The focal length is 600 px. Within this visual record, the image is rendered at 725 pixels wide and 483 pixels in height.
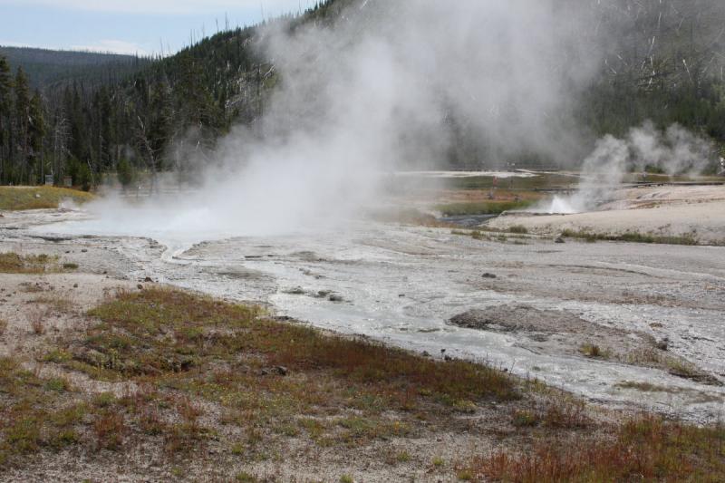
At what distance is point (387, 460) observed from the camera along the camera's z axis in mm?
8492

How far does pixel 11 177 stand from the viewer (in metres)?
67.1

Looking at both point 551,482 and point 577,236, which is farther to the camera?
point 577,236

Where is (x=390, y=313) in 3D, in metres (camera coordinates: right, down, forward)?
(0.86, 2.25, 18.59)

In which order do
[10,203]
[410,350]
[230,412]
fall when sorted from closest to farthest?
[230,412] < [410,350] < [10,203]

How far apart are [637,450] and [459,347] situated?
6.62 metres

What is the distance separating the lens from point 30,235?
33.4 metres

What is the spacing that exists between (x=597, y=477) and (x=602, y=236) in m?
31.3

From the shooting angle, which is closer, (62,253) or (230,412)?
(230,412)

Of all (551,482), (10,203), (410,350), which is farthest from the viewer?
(10,203)

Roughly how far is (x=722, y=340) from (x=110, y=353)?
15024 mm

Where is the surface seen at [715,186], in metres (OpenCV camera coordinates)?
(32.86, -5.15, 55.78)

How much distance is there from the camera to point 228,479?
7633mm

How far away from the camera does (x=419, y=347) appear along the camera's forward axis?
15148 mm

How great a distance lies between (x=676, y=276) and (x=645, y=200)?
1171 inches

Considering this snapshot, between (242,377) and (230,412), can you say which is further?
(242,377)

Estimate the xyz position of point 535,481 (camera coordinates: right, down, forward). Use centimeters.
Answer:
(220, 306, 764)

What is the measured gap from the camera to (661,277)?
23.5 metres

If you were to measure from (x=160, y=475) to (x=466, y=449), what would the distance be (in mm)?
4373

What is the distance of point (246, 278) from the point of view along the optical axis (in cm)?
2320

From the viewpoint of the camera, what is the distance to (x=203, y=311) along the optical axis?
1666 cm

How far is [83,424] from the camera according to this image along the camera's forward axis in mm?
8906

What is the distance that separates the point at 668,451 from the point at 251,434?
6173 mm
